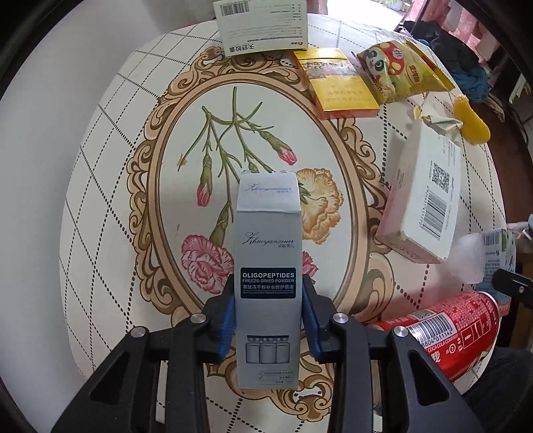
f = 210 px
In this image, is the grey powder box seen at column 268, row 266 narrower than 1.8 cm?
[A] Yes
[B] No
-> B
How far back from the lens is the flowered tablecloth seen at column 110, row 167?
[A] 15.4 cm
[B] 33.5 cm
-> A
